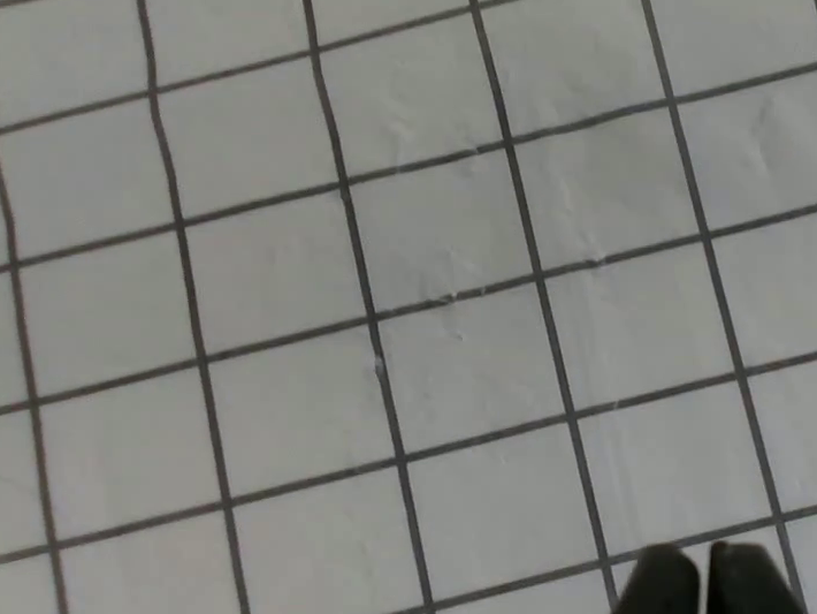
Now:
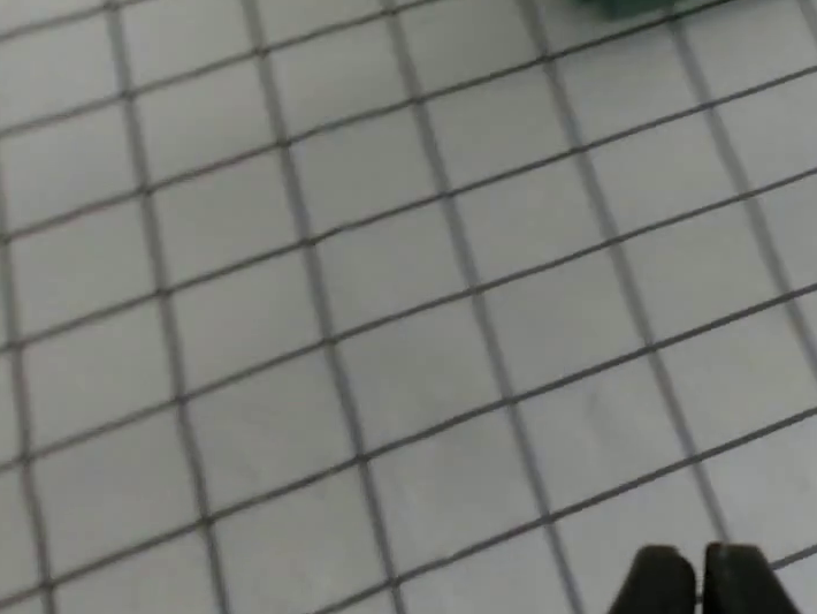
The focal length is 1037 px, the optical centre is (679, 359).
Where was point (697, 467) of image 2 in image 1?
out of view
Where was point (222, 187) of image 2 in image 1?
out of view
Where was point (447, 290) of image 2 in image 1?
out of view
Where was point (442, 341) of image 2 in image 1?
[601, 26]
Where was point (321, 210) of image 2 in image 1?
out of view
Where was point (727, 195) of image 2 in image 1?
out of view
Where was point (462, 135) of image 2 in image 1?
out of view
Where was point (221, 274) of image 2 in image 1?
out of view
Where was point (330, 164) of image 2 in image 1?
out of view
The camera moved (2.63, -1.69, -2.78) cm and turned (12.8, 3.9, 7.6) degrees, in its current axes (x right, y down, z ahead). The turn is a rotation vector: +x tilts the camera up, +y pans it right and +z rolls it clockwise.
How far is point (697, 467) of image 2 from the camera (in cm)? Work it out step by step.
Match in image 1: out of view, so can't triangulate
Depth ≈ 32.7 cm
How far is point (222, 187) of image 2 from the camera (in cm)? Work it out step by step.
Match in image 1: out of view, so can't triangulate
Depth ≈ 36.4 cm
